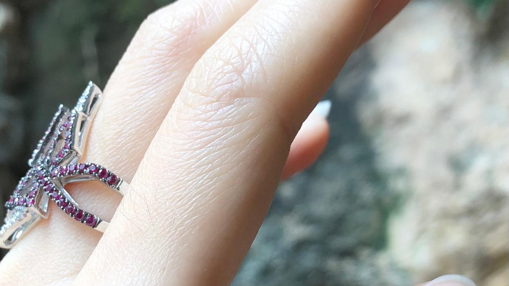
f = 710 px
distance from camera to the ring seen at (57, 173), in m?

Roughly 0.11 m

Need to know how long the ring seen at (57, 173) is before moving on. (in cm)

Roughly 3 cm

